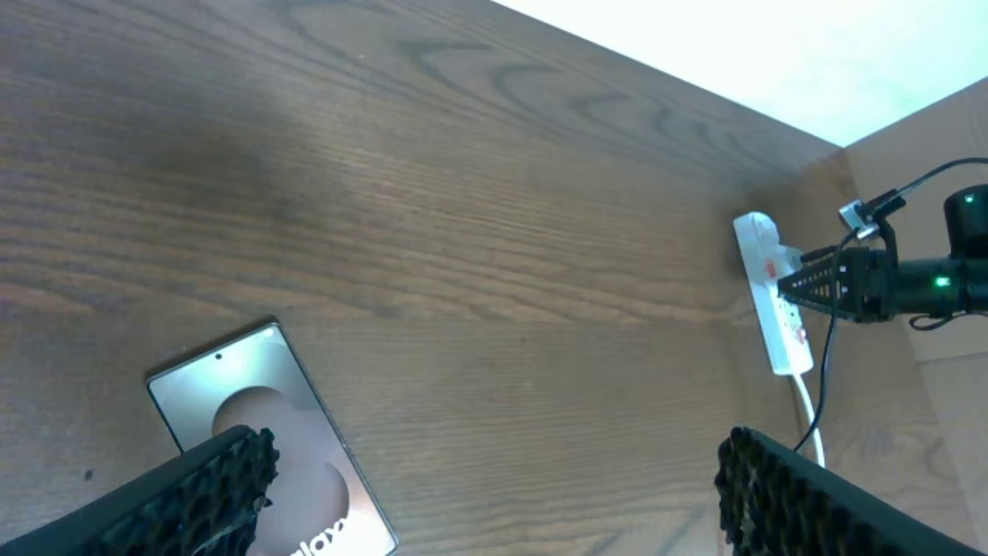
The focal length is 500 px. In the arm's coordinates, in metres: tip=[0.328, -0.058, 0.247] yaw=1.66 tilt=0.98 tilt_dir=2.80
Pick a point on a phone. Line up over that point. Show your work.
Phone: pixel (238, 385)
Where the gripper would land: (267, 475)
Error right in the picture: about -0.027 m
Error up in the picture: about 0.050 m
Picture right, in the arm's axes = (cos(yaw), sin(yaw)) = (cos(1.66), sin(1.66)) = (-0.089, 0.996)
Picture up, in the arm's axes = (-sin(yaw), cos(yaw)) = (-0.996, -0.089)
Move = error right * picture right + error up * picture up = -0.027 * (-0.089, 0.996) + 0.050 * (-0.996, -0.089) = (-0.047, -0.031) m
New position = tip + move = (0.328, -0.058) + (-0.047, -0.031) = (0.281, -0.089) m
Distance to move = sqrt((-0.047)^2 + (-0.031)^2) = 0.056 m
Lined up before the move (within 0.02 m)? 0.056 >= 0.02, so no
